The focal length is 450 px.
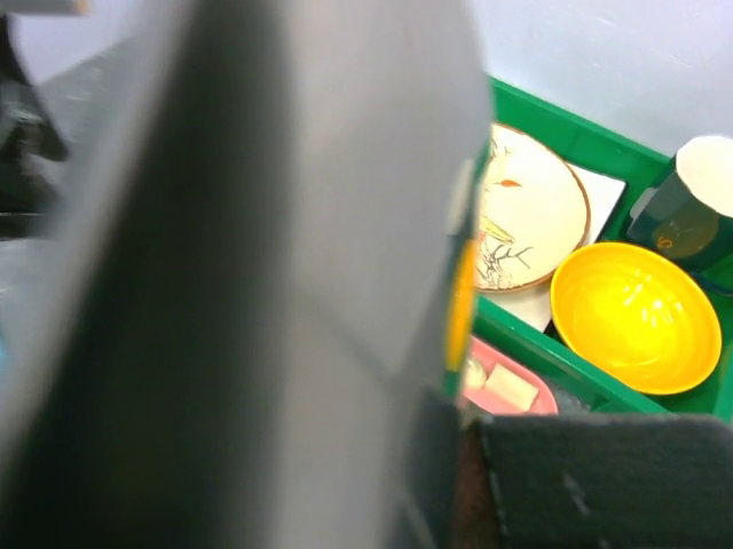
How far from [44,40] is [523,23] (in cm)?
58.9

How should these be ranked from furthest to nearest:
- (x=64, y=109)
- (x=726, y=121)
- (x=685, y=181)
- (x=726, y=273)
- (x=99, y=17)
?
(x=99, y=17), (x=64, y=109), (x=726, y=121), (x=726, y=273), (x=685, y=181)

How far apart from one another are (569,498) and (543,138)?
0.48 metres

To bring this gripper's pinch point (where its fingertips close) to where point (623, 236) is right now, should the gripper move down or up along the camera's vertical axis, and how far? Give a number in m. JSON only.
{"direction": "up", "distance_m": 0.056}

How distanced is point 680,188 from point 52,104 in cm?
63.5

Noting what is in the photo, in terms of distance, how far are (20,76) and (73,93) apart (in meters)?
0.30

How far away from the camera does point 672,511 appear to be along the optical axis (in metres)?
0.03

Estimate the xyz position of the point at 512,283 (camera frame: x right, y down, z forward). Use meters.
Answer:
(0.123, 0.006, 0.370)

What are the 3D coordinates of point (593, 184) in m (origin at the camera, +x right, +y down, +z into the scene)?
(0.224, -0.089, 0.435)

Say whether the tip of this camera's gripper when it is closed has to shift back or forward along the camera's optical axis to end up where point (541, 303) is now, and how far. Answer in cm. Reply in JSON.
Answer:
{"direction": "forward", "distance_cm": 22.3}

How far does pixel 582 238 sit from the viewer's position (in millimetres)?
389

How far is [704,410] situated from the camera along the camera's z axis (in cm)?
30.0

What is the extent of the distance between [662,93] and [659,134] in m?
0.05

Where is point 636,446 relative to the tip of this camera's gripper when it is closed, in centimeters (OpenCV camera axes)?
(2.2, -0.8, -11.7)

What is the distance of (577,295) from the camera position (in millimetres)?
361

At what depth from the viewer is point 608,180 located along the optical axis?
435mm

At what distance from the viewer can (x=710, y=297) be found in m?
0.36

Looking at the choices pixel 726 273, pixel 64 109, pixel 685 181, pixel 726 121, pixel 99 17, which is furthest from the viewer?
pixel 99 17

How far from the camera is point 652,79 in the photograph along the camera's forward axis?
0.44m

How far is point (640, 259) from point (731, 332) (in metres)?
0.08

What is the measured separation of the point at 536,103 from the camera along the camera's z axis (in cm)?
43.9

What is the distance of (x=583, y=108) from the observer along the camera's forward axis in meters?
0.51

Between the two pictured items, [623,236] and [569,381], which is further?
[623,236]

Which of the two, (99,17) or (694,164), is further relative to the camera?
(99,17)

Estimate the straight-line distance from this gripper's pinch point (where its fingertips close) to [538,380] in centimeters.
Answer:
24.6

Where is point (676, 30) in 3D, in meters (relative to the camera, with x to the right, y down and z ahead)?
(0.284, -0.223, 0.403)

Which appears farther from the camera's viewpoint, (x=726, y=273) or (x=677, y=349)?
(x=726, y=273)
